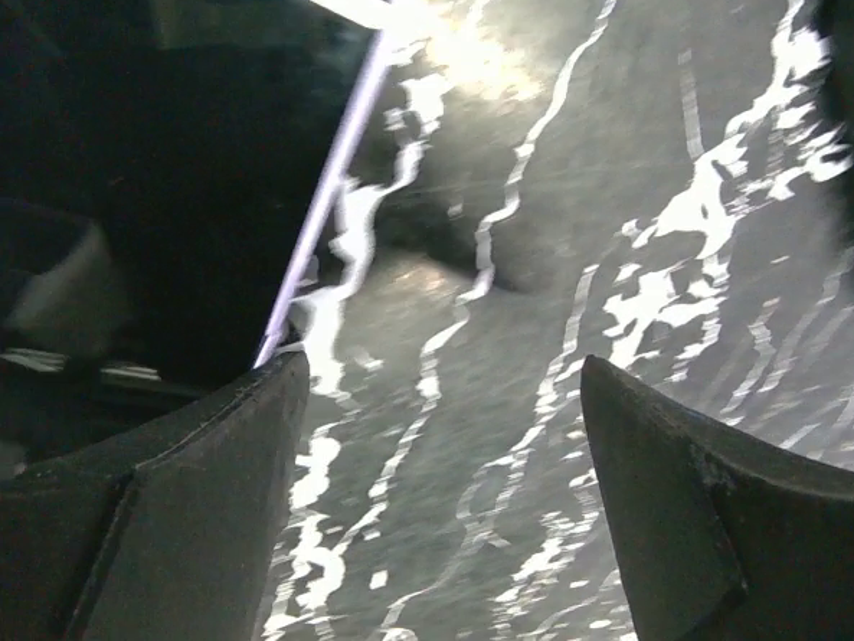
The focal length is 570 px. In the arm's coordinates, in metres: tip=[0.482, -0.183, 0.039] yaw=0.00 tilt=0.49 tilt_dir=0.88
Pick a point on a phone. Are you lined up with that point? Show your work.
Phone: at (190, 90)
Where the gripper would land: (427, 338)
Offset right in the picture ≈ -0.049 m
Offset up in the picture ≈ 0.070 m
Picture right, in the arm's axes = (cos(yaw), sin(yaw)) = (cos(0.00), sin(0.00)) = (1.000, 0.000)
Picture up, in the arm's axes = (-sin(yaw), cos(yaw)) = (0.000, 1.000)
Move = offset right · picture right + offset up · picture up = -0.049 · (1.000, 0.000) + 0.070 · (0.000, 1.000) = (-0.049, 0.070) m
Target = tip + move = (0.482, -0.183) + (-0.049, 0.070) = (0.433, -0.113) m
Length of the move = √((-0.049)² + 0.070²) = 0.085 m
Lined up (within 0.02 m)? 0.085 ≥ 0.02, so no
